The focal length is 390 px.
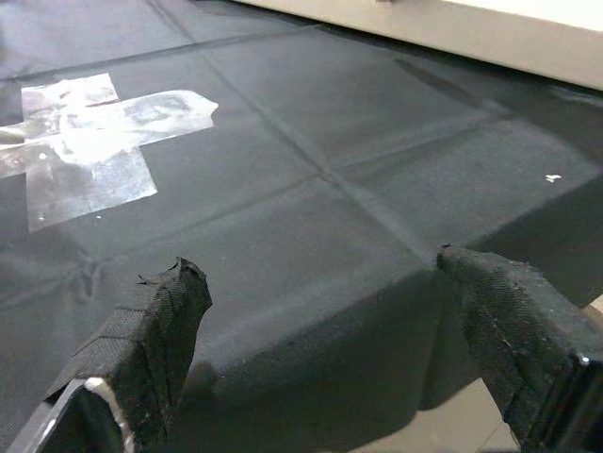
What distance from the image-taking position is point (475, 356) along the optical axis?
8.7cm

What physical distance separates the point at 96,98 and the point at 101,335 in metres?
0.237

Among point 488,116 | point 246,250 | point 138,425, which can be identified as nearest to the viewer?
point 138,425

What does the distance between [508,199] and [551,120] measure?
0.095m

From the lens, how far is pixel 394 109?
0.253 metres

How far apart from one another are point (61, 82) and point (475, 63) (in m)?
0.311

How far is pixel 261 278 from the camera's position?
160 mm

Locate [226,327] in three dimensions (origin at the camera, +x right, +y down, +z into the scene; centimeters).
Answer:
(-3.1, 3.8, 14.4)

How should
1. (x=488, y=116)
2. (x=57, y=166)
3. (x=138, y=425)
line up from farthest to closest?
1. (x=488, y=116)
2. (x=57, y=166)
3. (x=138, y=425)

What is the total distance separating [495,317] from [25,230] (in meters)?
0.192

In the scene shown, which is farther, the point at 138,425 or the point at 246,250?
the point at 246,250

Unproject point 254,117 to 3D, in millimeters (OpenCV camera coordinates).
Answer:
(-33, -69, 243)

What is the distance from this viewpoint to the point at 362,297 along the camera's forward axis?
16.0 centimetres

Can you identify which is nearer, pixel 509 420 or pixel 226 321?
pixel 509 420

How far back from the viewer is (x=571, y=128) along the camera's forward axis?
24.5 cm

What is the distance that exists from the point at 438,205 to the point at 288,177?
79 millimetres

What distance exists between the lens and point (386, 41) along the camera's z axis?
330 mm

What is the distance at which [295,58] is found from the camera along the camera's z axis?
0.301m

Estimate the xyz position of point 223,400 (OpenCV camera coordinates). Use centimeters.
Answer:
(-3.0, 6.2, 13.5)

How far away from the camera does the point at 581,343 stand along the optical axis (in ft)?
0.200

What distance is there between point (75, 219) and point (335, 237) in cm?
12.3

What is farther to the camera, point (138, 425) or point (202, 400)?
point (202, 400)

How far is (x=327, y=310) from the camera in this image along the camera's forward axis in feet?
0.511
